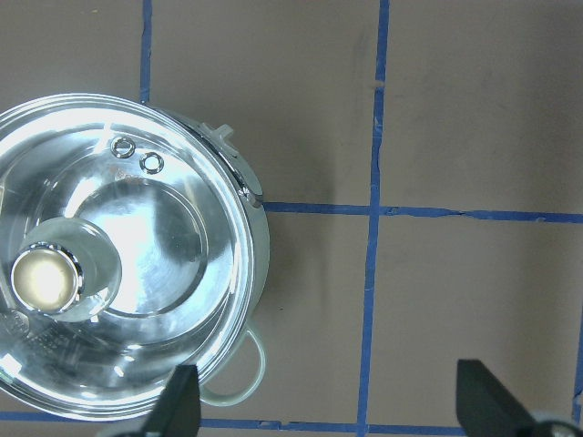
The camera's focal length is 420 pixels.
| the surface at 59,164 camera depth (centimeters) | 35.3 |
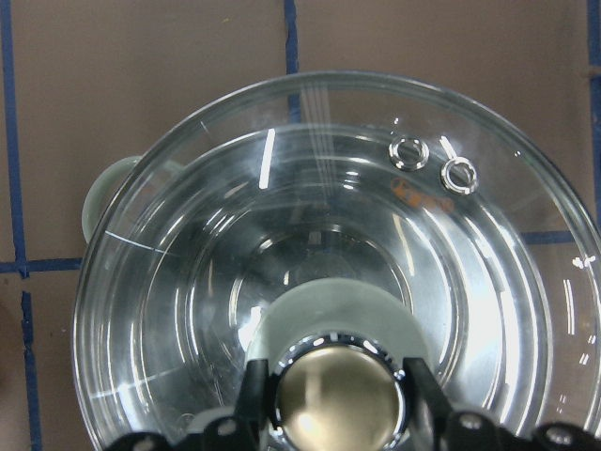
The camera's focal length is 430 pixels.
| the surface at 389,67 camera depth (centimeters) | 35.1 |
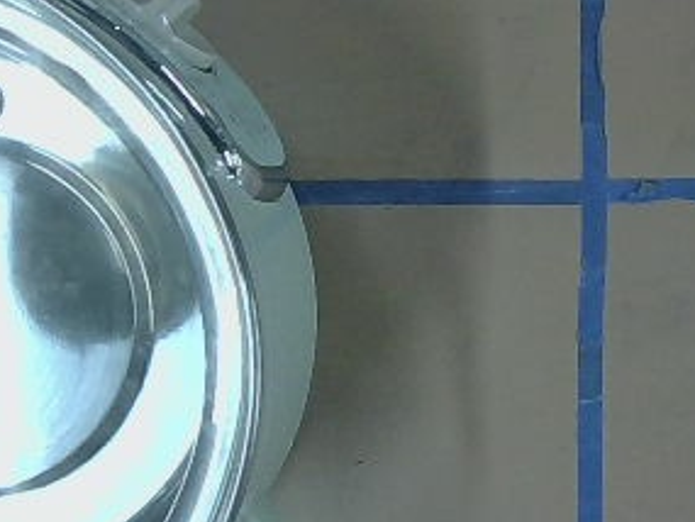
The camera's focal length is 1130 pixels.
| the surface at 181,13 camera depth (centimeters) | 35.5 |
